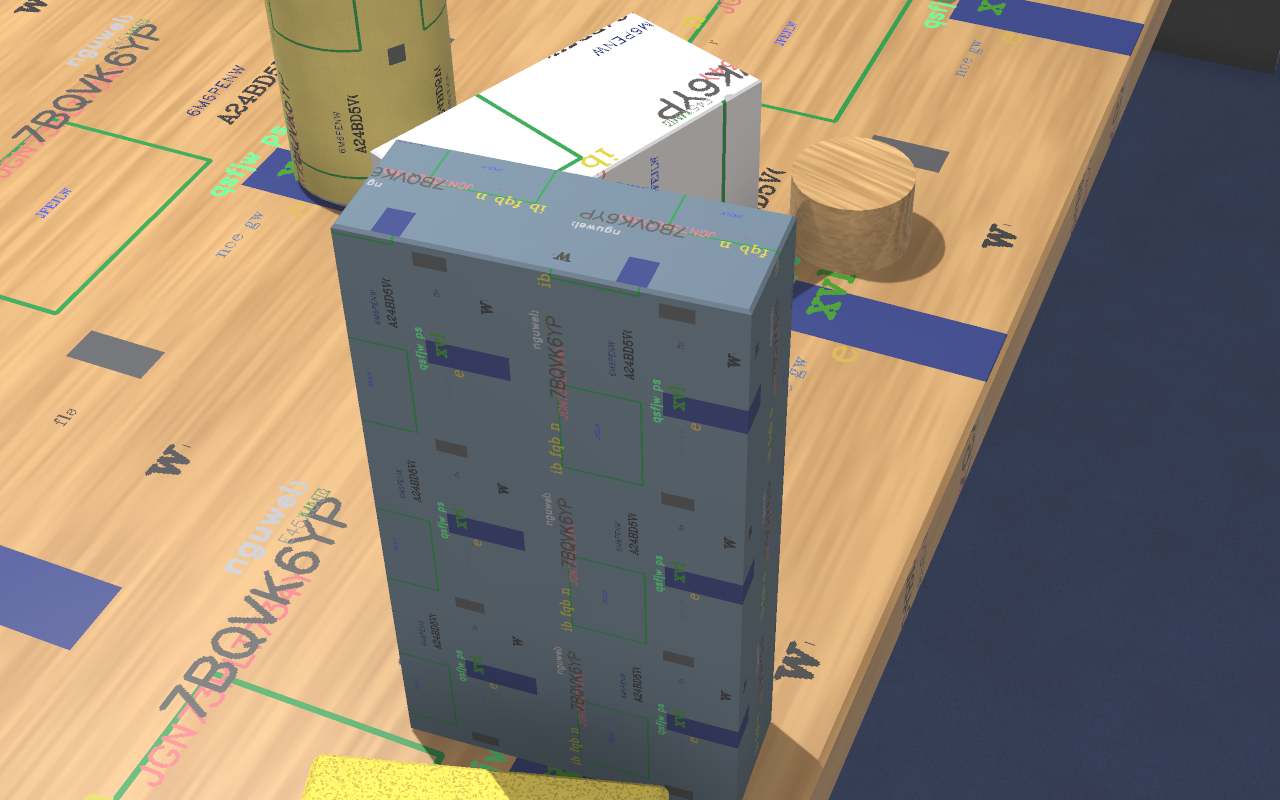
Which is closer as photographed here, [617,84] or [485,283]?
[485,283]

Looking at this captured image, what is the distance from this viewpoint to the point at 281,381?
0.654 metres

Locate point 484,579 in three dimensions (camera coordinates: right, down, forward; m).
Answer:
(-0.040, 0.046, 0.485)

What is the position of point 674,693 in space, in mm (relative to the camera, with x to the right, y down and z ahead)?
(9, 76, 490)

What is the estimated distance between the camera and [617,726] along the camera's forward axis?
50.8 centimetres

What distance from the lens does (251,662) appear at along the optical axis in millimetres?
562

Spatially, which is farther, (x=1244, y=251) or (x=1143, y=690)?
(x=1244, y=251)

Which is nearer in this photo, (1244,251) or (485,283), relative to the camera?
(485,283)

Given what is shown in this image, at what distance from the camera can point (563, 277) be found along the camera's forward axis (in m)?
0.405

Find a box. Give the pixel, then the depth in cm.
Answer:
[575, 459], 44.3 cm

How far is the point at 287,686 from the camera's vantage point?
0.555 m

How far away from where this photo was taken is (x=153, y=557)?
59.4 cm

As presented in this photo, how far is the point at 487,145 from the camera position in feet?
2.060

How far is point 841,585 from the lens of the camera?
58.1 centimetres

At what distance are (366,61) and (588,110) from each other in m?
0.090

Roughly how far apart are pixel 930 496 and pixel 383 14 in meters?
0.256

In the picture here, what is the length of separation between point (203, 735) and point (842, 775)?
874 mm

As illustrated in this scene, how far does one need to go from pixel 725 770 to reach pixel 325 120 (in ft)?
1.019
